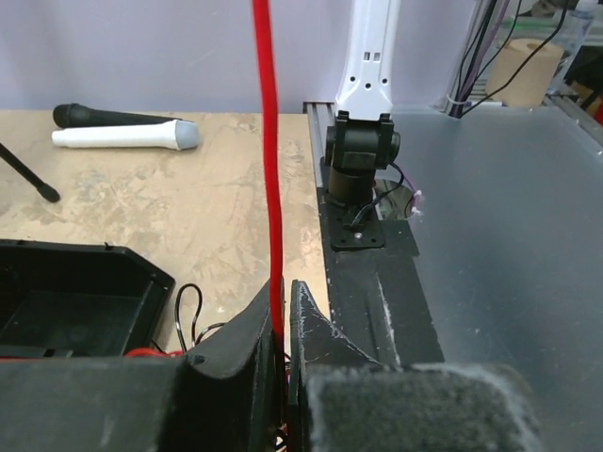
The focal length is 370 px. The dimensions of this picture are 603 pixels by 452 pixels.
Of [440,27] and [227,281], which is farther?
[440,27]

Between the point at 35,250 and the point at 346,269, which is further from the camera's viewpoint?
the point at 346,269

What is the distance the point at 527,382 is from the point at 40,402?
0.43 metres

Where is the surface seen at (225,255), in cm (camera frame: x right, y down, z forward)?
(-10.4, 3.4, 46.8)

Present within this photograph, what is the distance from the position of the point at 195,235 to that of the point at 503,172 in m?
0.50

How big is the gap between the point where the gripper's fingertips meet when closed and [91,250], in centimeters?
29.6

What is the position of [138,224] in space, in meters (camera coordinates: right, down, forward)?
(-0.231, -0.006, 0.498)

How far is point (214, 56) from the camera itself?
66.7cm

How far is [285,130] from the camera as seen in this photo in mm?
681

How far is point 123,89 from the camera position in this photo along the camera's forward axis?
0.70m

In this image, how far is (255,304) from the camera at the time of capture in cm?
11.3

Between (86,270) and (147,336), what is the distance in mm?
103

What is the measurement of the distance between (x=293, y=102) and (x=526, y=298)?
544mm

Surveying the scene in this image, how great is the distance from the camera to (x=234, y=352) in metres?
0.08

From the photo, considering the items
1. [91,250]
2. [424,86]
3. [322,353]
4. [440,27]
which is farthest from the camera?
[424,86]

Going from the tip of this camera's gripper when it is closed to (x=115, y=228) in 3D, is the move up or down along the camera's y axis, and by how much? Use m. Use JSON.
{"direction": "up", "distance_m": 0.025}

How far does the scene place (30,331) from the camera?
1.248 ft

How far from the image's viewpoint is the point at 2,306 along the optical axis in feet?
1.24

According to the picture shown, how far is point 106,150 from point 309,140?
345 millimetres

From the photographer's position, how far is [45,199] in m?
0.51

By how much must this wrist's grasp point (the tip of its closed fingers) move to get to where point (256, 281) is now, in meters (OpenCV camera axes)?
(-0.053, 0.038, 0.294)

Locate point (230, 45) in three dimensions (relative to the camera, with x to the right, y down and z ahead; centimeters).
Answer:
(-13.9, -33.0, 65.6)

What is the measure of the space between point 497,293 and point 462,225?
0.11 m

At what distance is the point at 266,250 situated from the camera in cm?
47.7

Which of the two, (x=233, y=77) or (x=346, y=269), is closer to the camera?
(x=346, y=269)

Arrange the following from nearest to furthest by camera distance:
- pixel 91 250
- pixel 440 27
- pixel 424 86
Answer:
pixel 91 250
pixel 440 27
pixel 424 86

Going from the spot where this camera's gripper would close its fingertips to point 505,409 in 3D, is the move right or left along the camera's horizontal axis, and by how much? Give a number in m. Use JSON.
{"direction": "right", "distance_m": 0.025}
